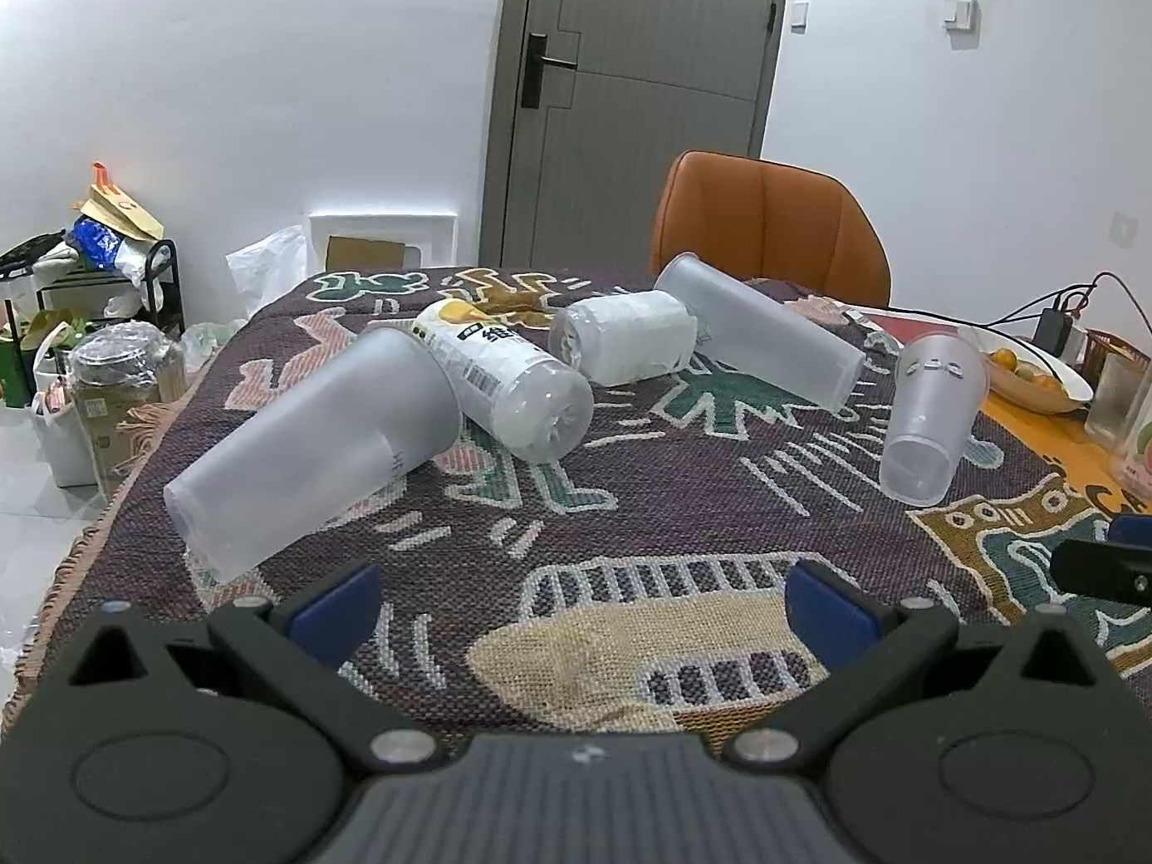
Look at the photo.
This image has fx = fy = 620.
The labelled plastic bottle at (515, 390) reaches the frosted cup at (372, 412) after moving, by the camera's directions, 65 millimeters to the left, 13 millimeters down and 54 millimeters back.
The patterned cloth at (602, 588), as compared with the frosted cup, is found further to the right in the image.
Along the image's vertical axis, the patterned cloth at (602, 588) is displaced from the labelled plastic bottle in this direction: down.
